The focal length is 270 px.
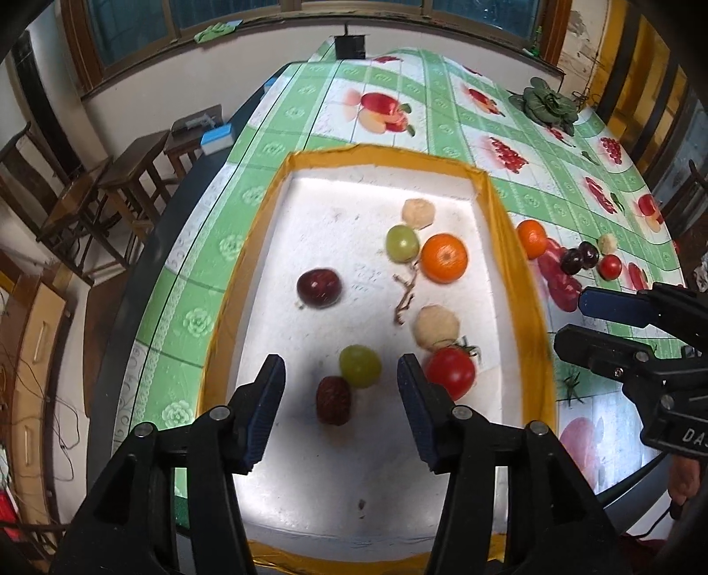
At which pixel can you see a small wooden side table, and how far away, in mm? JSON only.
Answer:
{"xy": [194, 132], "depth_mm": 874}

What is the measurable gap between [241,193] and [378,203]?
0.126 metres

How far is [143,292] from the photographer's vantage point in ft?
0.633

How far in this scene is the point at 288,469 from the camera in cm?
13.6

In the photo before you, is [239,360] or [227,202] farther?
[227,202]

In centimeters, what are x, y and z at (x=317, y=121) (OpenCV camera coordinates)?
(-2.6, -19.6, 27.3)

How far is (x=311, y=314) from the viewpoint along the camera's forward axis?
184 mm

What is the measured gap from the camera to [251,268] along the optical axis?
6.99 inches

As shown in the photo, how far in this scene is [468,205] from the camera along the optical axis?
9.51 inches

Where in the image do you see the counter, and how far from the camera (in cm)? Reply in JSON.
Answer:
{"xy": [319, 110], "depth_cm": 27.9}

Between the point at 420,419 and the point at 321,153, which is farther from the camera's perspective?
the point at 321,153

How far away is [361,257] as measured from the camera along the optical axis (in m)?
0.207

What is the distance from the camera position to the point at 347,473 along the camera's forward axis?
0.445 feet

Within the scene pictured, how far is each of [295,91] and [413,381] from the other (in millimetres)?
369

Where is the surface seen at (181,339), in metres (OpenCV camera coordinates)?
(-0.110, 0.034, 0.164)

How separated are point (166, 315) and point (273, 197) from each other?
4.73 inches

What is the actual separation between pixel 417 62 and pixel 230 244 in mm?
473

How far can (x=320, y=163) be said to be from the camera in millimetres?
230

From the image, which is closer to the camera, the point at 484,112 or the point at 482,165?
the point at 482,165
